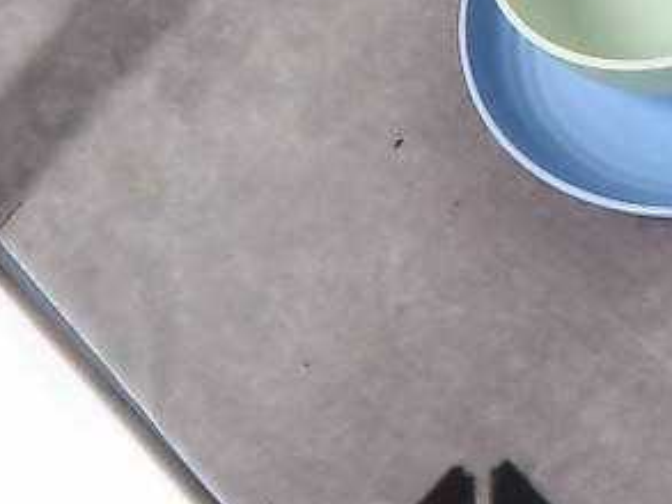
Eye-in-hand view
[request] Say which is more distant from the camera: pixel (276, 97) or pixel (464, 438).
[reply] Pixel (276, 97)
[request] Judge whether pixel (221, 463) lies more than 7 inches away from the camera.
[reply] Yep
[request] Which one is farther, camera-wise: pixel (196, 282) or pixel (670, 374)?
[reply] Pixel (196, 282)
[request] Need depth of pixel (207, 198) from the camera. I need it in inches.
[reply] 18.7 inches
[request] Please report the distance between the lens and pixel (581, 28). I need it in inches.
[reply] 15.4 inches
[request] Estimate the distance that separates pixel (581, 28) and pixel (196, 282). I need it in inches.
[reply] 7.7 inches
